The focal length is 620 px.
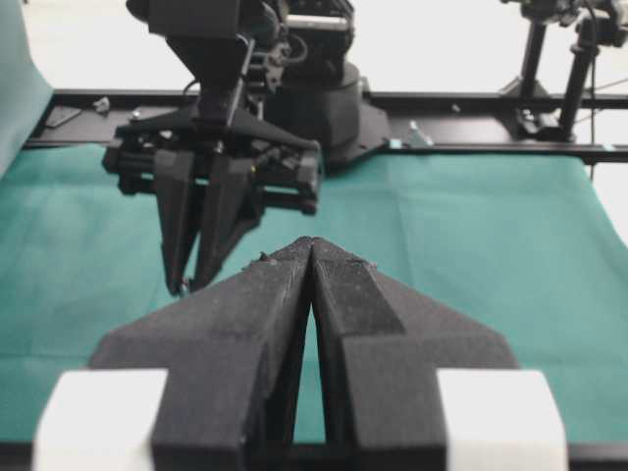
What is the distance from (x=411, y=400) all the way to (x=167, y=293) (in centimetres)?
51.5

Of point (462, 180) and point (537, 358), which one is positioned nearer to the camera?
point (537, 358)

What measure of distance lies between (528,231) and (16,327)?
1.578 feet

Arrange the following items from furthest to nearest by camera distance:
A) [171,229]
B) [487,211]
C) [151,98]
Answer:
1. [151,98]
2. [487,211]
3. [171,229]

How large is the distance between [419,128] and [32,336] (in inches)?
20.58

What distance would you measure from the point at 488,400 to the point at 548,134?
798mm

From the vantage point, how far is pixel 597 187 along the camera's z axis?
0.71m

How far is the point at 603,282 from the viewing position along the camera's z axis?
22.06 inches

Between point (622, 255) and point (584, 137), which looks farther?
point (584, 137)

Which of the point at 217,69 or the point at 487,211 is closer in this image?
the point at 217,69

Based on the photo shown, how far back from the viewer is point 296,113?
0.68 metres

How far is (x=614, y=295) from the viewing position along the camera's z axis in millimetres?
546

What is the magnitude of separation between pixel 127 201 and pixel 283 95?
20.2cm

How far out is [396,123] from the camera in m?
0.81

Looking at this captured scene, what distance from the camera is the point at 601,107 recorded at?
86.2cm

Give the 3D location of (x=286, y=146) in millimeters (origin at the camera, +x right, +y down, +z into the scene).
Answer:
(-10, -52, 383)

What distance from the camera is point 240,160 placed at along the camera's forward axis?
35.2 centimetres

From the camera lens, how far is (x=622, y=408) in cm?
45.0

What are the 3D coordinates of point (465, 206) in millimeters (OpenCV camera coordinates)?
(171, -26, 657)

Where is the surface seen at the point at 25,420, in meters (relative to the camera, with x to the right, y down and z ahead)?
(-0.197, 0.134, 0.441)

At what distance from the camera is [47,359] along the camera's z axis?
487mm

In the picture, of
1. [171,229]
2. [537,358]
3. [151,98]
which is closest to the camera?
[171,229]

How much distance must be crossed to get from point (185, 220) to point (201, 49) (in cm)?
9.3
